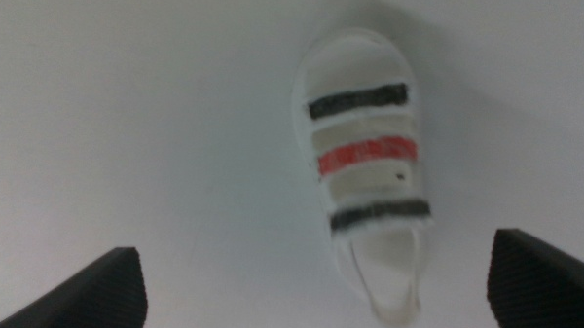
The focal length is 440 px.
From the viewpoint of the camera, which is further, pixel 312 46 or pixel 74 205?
pixel 74 205

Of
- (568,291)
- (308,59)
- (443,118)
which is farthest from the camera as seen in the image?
(443,118)

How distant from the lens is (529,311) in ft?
0.327

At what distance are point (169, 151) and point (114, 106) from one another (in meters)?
0.033

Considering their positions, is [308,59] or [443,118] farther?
[443,118]

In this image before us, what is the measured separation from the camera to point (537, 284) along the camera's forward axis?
0.313 ft

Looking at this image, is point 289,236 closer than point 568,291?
No

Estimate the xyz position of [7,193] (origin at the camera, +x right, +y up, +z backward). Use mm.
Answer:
(-145, -15, -228)

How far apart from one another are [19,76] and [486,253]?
0.246m

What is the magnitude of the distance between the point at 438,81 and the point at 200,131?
0.386ft

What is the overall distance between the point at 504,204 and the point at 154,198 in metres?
0.178

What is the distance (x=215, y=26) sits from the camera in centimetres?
20.3

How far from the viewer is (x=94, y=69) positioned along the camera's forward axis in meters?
0.209

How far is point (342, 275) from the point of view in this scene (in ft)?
0.750

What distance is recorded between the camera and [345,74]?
17.9 centimetres

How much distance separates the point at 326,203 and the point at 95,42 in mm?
130

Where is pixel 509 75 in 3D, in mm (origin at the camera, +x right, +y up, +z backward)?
(104, 42, -209)

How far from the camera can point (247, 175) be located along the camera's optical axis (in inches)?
8.62

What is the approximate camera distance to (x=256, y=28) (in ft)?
0.665

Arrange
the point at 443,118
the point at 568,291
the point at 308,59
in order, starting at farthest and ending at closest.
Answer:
the point at 443,118, the point at 308,59, the point at 568,291

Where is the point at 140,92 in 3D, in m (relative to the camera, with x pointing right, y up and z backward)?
(-0.072, 0.034, -0.211)

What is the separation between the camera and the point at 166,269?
23.4 cm

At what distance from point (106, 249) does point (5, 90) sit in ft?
0.302
